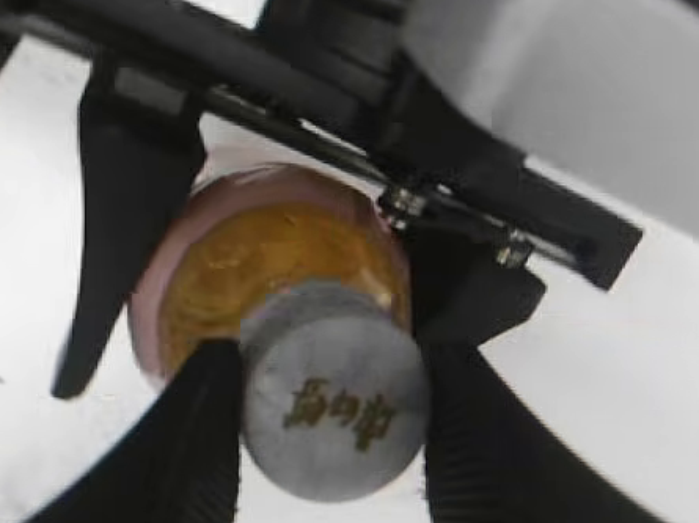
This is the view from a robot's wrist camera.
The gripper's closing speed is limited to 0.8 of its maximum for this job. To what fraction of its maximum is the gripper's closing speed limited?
It is limited to 0.8 of its maximum.
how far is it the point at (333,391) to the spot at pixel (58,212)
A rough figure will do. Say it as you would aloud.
two hundred thirty-four millimetres
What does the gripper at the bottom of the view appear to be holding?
It appears to be holding a pale grey cylinder with brown markings on its end.
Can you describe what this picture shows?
A close-up from a gripper camera shows a pale grey cylinder with brown markings in front of a round pink object with an orange-brown interior, with black mechanical parts above and a white surface behind.
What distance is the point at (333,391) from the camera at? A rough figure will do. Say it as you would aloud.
one hundred nine millimetres
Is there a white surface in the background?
Yes, the background surface is white.
